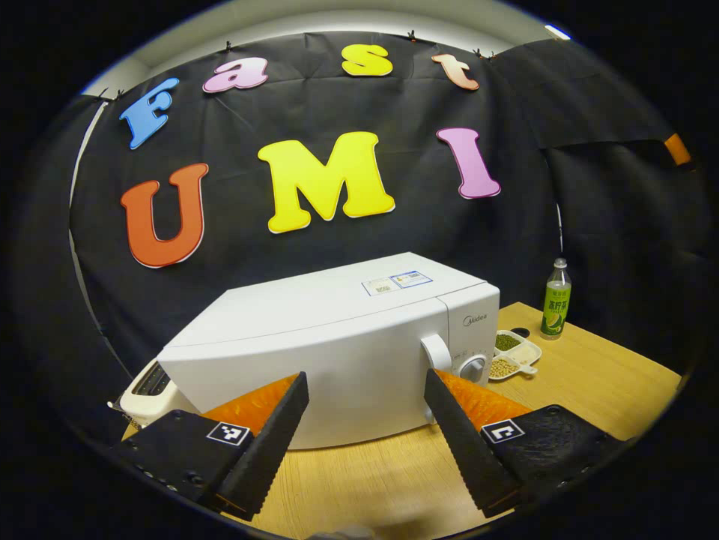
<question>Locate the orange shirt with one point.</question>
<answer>I'd need a view that shows the orange shirt, and this one doesn't.</answer>
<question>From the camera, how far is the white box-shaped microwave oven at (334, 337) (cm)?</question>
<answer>Around 22.1 centimeters.</answer>
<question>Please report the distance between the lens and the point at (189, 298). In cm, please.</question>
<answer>Around 54.1 centimeters.</answer>
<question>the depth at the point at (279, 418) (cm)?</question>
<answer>Around 8.9 centimeters.</answer>
